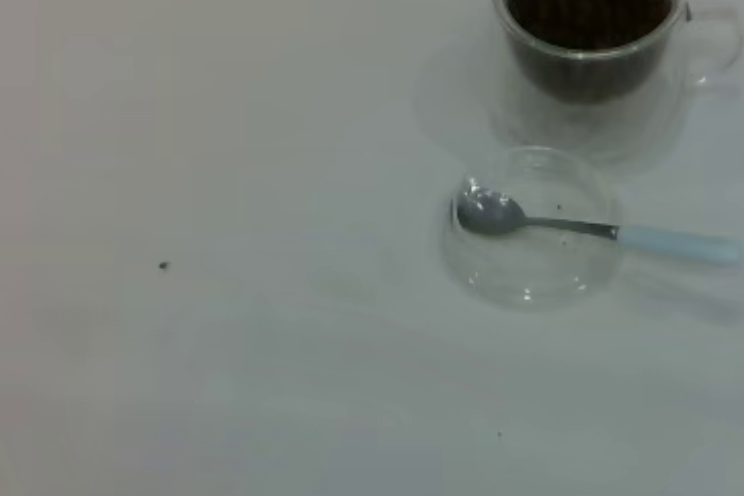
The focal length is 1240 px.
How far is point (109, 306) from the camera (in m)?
0.571
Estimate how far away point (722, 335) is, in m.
0.554
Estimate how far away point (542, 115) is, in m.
0.623
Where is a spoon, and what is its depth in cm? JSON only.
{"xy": [488, 212], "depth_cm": 59.1}
